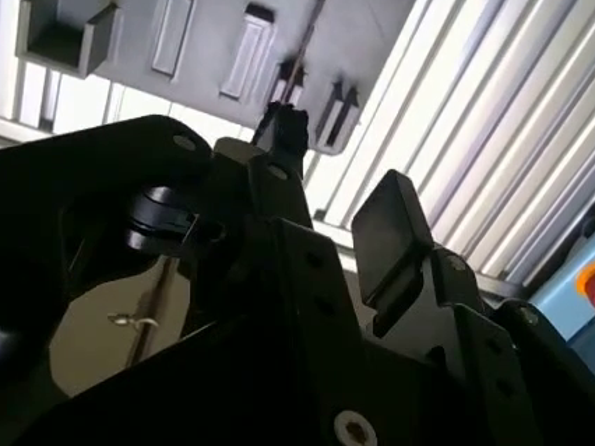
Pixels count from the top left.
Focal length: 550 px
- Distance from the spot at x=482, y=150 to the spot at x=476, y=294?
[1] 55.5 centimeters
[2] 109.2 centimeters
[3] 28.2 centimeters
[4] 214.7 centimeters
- 3
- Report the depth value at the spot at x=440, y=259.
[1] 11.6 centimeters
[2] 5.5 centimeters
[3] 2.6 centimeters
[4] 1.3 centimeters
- 1
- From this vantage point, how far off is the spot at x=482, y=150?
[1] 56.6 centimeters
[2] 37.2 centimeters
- 2
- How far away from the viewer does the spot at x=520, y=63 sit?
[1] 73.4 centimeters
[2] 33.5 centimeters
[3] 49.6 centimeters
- 2
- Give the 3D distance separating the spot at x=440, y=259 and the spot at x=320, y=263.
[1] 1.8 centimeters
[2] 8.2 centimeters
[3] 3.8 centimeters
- 3
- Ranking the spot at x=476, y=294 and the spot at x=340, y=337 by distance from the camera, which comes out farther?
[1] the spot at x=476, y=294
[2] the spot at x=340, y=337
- 1
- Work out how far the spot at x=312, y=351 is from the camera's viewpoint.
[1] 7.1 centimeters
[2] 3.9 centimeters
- 1
